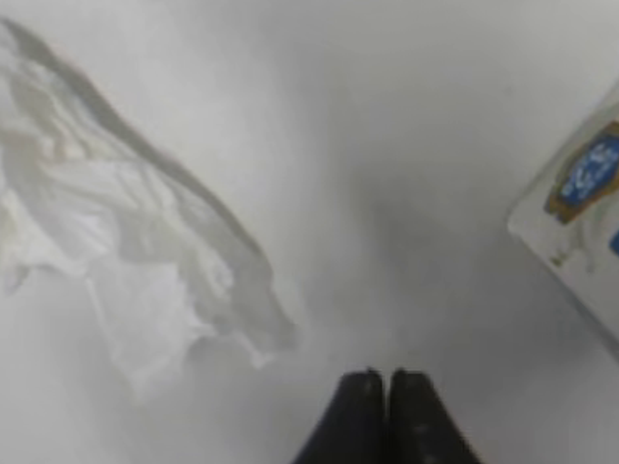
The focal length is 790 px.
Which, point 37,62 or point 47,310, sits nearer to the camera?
point 37,62

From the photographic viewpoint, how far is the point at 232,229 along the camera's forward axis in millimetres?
164

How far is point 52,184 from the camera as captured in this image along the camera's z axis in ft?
0.469

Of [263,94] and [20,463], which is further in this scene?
[20,463]

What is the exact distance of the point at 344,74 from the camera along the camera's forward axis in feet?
0.527

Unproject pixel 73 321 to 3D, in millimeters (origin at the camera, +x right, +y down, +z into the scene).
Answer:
(-50, 19, 173)

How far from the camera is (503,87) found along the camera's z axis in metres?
0.161

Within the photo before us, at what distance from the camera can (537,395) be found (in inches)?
7.01

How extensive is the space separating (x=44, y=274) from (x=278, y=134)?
57 millimetres

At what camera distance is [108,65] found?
16.1cm

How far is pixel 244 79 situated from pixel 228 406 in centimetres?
7.2

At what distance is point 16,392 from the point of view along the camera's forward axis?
0.583ft

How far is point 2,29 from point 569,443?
0.487ft

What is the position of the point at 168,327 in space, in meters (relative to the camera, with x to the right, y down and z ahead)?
(-0.025, 0.017, 0.142)

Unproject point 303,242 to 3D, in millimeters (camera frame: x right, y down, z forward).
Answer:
(-1, 2, 169)

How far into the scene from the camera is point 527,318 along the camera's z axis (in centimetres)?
17.3

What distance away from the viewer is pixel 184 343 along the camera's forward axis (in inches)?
5.57

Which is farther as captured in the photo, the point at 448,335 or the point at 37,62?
the point at 448,335

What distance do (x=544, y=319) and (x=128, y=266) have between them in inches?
3.58

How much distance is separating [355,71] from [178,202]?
0.044m
